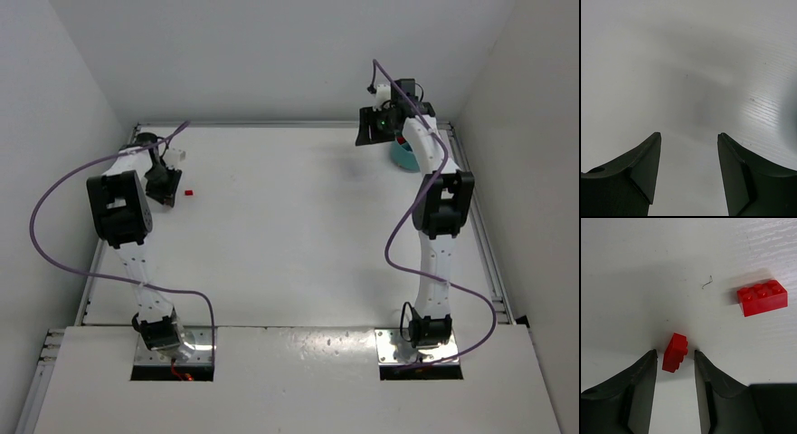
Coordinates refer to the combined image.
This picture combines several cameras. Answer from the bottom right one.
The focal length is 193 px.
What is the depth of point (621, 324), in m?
0.134
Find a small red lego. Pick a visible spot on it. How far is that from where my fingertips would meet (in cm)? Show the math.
Where the fingertips would meet: pixel (674, 354), depth: about 14.9 cm
Small red lego: pixel (674, 353), depth: about 13.1 cm
Ahead = object depth - fingertip depth = 13.1 - 14.9 = -1.8 cm
Right of the fingertips: about 0.1 cm
Down from the fingertips: about -0.3 cm
Total distance = sqrt(ahead^2 + right^2 + down^2) = sqrt((-1.8)^2 + 0.1^2 + (-0.3)^2) = 1.8 cm
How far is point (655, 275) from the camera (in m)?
0.112
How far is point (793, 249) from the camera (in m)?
0.101
